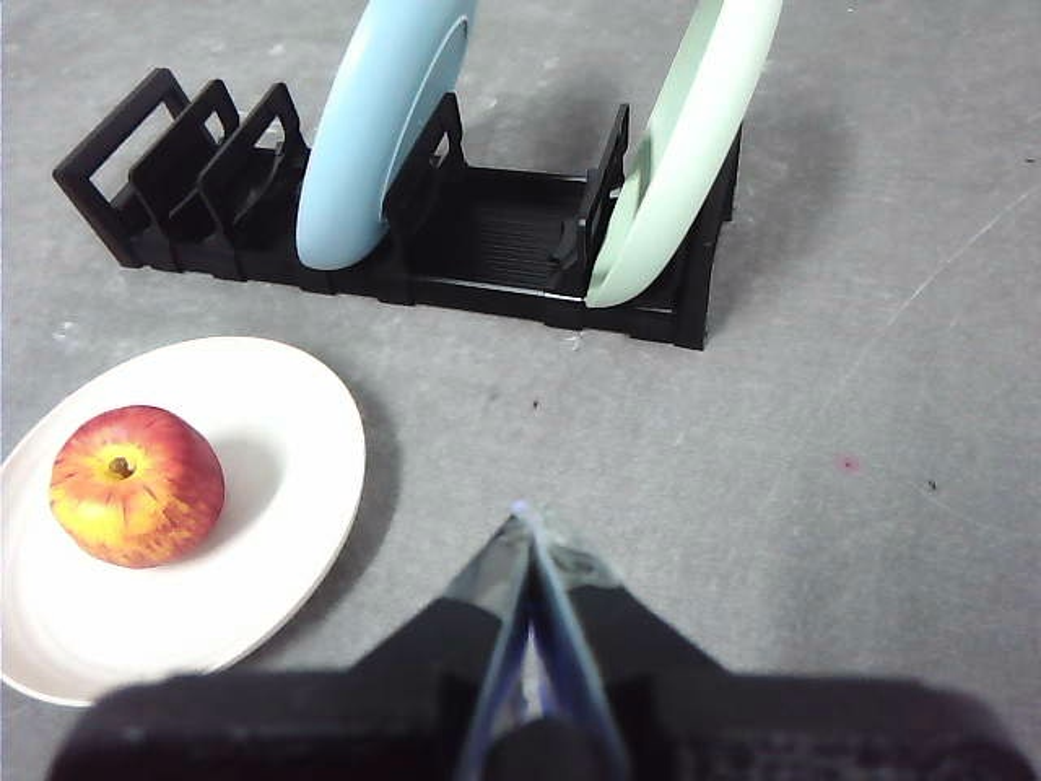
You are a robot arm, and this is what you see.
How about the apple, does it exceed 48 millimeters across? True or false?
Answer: True
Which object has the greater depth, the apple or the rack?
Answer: rack
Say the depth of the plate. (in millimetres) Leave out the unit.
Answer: 392
